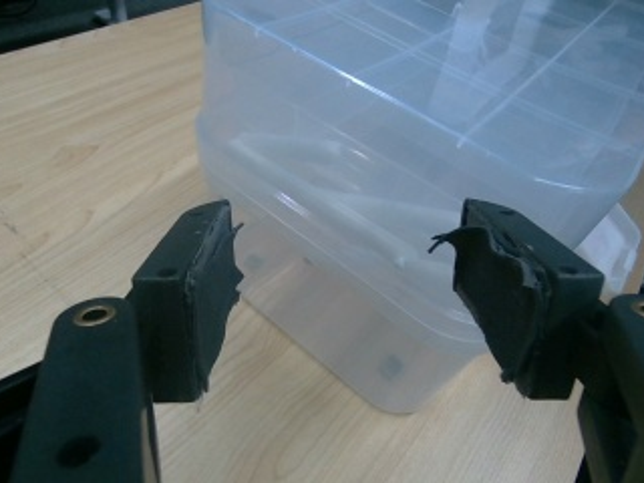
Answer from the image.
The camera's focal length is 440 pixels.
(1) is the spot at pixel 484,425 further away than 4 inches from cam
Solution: Yes.
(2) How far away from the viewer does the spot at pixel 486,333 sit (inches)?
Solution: Close to 3.8 inches.
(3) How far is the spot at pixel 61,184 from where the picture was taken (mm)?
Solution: The camera is 330 millimeters from the spot at pixel 61,184.
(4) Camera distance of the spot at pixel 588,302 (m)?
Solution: Estimated at 0.075 meters.
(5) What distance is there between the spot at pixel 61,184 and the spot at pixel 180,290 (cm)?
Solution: Best guess: 31.5 centimeters.
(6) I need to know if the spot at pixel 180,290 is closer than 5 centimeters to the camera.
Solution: No.
